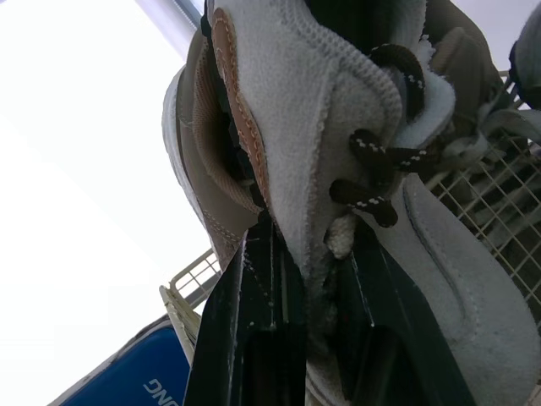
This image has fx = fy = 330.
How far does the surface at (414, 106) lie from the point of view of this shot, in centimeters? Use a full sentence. The scene depth at the surface at (414, 106) is 6.9 cm.
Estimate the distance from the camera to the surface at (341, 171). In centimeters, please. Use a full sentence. The surface at (341, 171) lies at roughly 6.6 cm from the camera.
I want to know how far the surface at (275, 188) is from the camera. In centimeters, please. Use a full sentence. The scene depth at the surface at (275, 188) is 7.1 cm.
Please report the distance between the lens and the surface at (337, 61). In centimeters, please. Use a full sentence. In camera coordinates, the surface at (337, 61) has a depth of 5.9 cm.
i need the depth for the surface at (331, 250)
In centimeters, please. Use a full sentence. The distance between the camera and the surface at (331, 250) comes out to 6.9 cm.
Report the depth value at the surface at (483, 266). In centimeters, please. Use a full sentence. The surface at (483, 266) is at a depth of 9.2 cm.
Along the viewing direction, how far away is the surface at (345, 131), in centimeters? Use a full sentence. The distance from the camera to the surface at (345, 131) is 6.3 cm.
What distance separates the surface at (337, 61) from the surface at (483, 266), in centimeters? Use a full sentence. The 3D distance between the surface at (337, 61) and the surface at (483, 266) comes to 7.1 cm.
